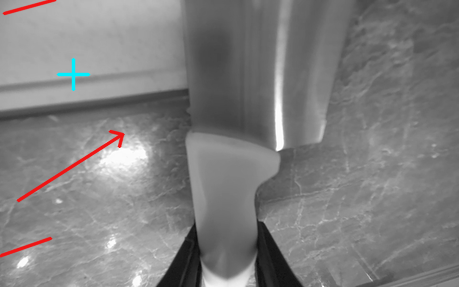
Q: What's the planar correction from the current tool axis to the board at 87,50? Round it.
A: Along its own axes, the gripper should go toward the board at 87,50 by 4 centimetres to the left and 9 centimetres up.
